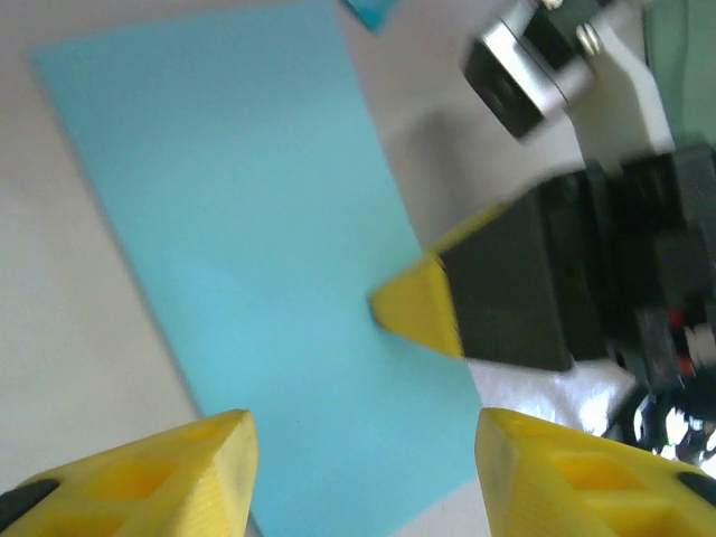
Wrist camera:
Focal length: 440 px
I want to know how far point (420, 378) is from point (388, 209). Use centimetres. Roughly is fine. About 8 cm, straight-line.
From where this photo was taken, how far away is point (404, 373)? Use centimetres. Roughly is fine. Close to 20 cm.
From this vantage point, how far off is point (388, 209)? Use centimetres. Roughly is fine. Depth: 20 cm.
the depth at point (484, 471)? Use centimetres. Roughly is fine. That's 9 cm.
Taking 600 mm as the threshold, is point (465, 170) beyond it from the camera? no
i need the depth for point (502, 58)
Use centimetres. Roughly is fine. Roughly 15 cm.
